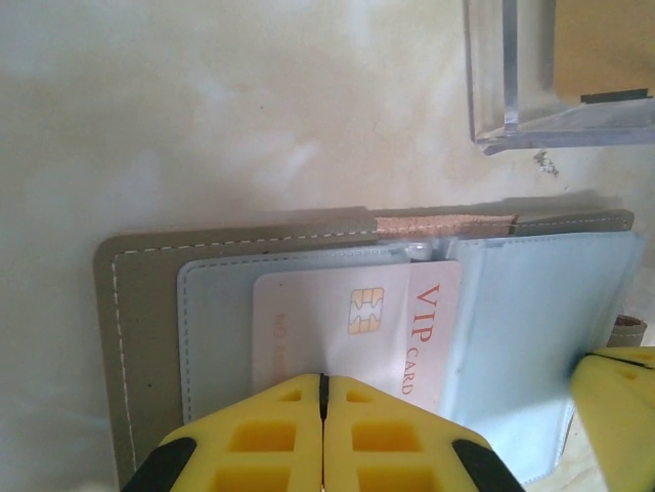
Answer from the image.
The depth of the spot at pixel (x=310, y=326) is 3.6in.
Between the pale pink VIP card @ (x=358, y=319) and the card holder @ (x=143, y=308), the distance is 1.9in.
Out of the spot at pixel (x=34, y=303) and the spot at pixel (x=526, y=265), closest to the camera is the spot at pixel (x=34, y=303).
